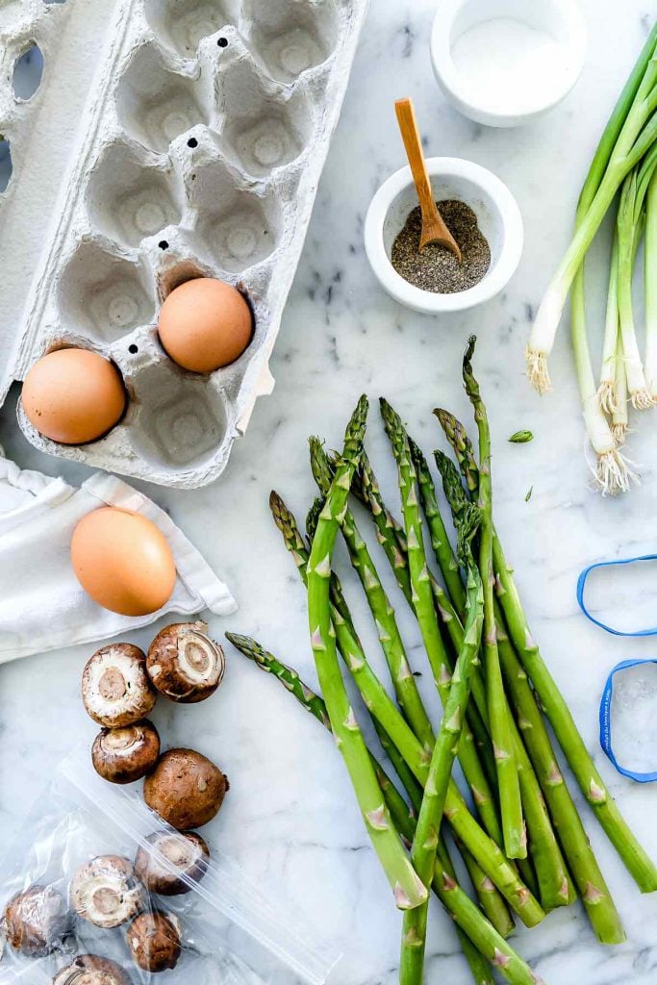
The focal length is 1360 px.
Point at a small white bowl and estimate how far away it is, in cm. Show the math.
Position in the image: (445, 188)
Edges: (366, 246), (520, 214)
Size in the image = √((520 - 366)² + (246 - 214)²) = 157 px
Physical size ≈ 7.5 cm
Distance = focal length · physical size / size in the image = 1360 · 7.5 / 157 = 65.0 cm
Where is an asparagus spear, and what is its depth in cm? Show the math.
Position in the image: (542, 745)
Edges: (443, 410), (605, 942)
Size in the image = √((605 - 443)² + (942 - 410)²) = 556 px
Physical size ≈ 25.9 cm
Distance = focal length · physical size / size in the image = 1360 · 25.9 / 556 = 63.4 cm
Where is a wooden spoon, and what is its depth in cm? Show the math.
Position in the image: (422, 181)
Edges: (399, 100), (460, 262)
Size in the image = √((460 - 399)² + (262 - 100)²) = 173 px
Physical size ≈ 8.1 cm
Distance = focal length · physical size / size in the image = 1360 · 8.1 / 173 = 63.7 cm
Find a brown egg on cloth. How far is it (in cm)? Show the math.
Position in the image: (123, 562)
Edges: (85, 517), (161, 608)
Size in the image = √((161 - 85)² + (608 - 517)²) = 119 px
Physical size ≈ 5.4 cm
Distance = focal length · physical size / size in the image = 1360 · 5.4 / 119 = 61.7 cm
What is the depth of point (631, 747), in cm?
66.2
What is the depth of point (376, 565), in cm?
67.7
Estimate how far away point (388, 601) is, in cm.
65.9
